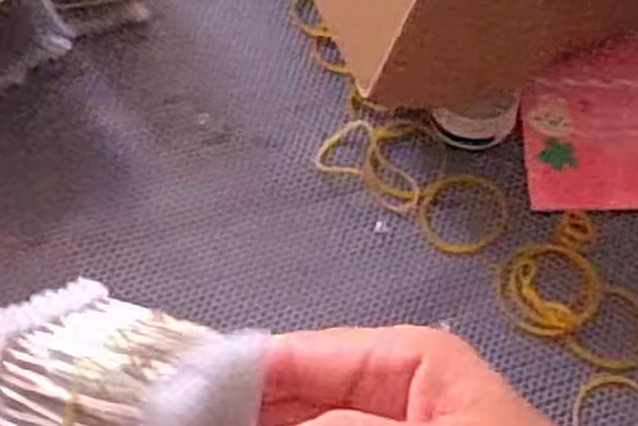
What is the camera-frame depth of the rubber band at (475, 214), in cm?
37.0
